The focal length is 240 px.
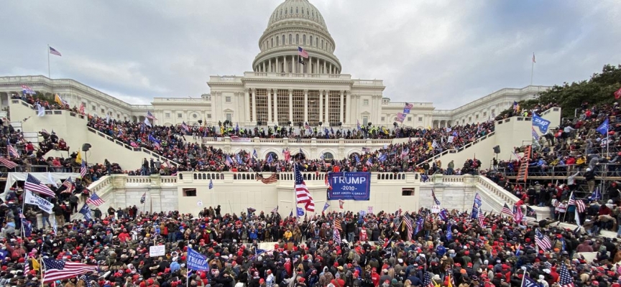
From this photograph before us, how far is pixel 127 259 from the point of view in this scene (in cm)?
912

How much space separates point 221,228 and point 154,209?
352 inches

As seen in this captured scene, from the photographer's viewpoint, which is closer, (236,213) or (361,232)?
(361,232)

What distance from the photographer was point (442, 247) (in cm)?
994

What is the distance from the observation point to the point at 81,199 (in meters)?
15.0

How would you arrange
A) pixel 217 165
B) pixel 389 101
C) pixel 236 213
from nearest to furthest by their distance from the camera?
pixel 236 213, pixel 217 165, pixel 389 101

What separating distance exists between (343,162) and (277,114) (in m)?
29.7

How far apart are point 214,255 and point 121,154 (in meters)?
19.3

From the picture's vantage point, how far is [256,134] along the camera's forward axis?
107 feet

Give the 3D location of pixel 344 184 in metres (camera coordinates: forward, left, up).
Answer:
(16.97, -2.37, -2.82)

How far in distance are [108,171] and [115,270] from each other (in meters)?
13.5

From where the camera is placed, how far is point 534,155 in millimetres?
19453

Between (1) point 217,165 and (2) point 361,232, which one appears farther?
(1) point 217,165

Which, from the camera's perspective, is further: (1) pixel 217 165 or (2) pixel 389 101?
(2) pixel 389 101

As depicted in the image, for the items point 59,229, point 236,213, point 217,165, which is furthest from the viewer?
point 217,165

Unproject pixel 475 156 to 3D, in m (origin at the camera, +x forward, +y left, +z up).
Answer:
(23.36, -15.75, -1.27)

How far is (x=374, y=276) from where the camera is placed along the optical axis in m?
8.08

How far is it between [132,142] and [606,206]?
1275 inches

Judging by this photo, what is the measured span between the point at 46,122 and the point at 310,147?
2539cm

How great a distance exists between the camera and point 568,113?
1303 inches

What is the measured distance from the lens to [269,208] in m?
17.9

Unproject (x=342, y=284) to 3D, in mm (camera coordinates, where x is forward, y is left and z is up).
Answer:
(7293, -953, -4210)

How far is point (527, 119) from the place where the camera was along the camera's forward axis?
2230cm
